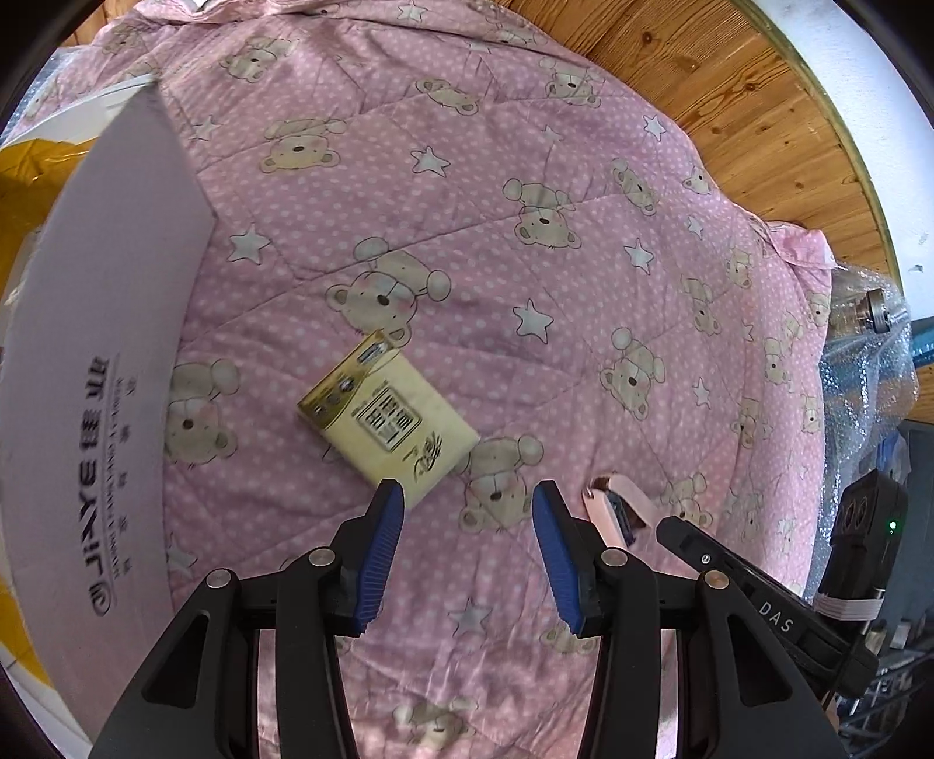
Okay, the pink quilt at pixel 426,172 versus the gold tissue pack at pixel 374,407: which one's closer to the camera? The gold tissue pack
Could you tell me whether the gold tissue pack at pixel 374,407 would fit into a gap 2 in wide? No
